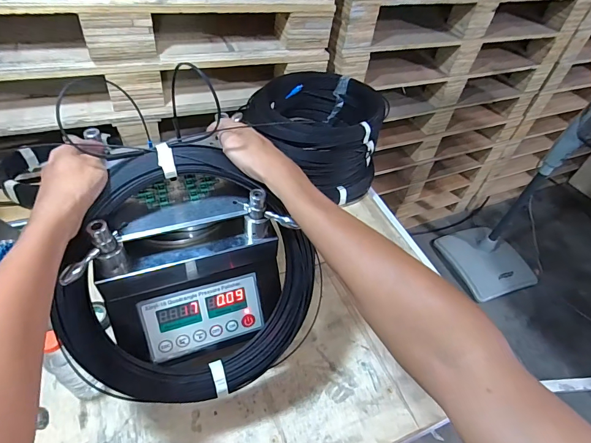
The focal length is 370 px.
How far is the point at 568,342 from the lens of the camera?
1.59m

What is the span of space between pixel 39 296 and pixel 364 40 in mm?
994

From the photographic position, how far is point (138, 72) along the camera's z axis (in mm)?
850

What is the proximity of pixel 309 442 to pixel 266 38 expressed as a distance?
0.92 metres

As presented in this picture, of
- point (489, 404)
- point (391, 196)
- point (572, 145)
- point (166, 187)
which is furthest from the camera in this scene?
point (391, 196)

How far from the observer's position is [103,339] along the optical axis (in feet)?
1.37

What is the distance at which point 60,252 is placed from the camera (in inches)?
12.60

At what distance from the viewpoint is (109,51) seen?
31.30 inches

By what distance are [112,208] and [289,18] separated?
0.72 meters

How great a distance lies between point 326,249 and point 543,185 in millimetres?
2347

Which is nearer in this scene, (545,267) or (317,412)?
(317,412)

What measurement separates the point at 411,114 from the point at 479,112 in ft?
1.42

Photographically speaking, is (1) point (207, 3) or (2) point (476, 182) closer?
(1) point (207, 3)

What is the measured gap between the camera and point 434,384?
0.894ft

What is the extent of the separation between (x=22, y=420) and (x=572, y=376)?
1.86 m

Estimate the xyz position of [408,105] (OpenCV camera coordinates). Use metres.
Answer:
(0.390, -0.401, 1.263)

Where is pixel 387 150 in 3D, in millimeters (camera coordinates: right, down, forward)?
(364, -281, 1449)

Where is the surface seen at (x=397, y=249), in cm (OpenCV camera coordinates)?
(9.2, 2.6, 32.7)

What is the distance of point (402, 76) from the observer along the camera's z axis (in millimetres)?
1157

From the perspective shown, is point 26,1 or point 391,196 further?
point 391,196

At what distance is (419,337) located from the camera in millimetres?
282

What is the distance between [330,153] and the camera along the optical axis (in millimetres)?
792

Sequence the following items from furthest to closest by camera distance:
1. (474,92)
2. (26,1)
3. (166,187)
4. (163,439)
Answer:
1. (474,92)
2. (26,1)
3. (163,439)
4. (166,187)
